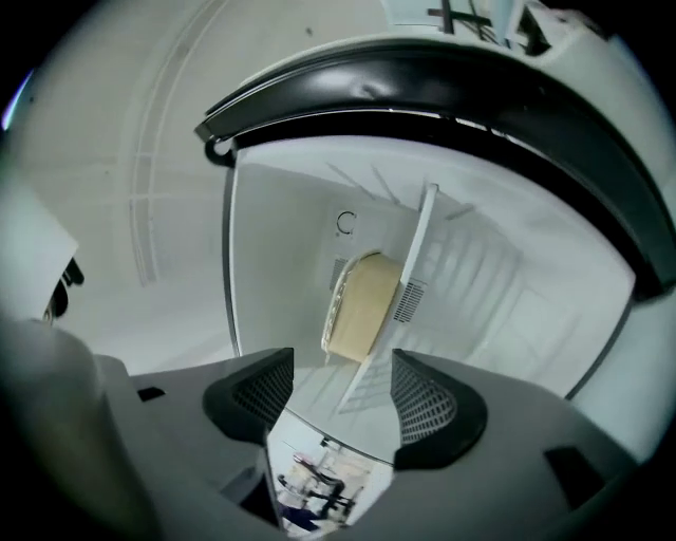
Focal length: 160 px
| container pixel | (364, 306) |
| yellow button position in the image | Not in this picture |
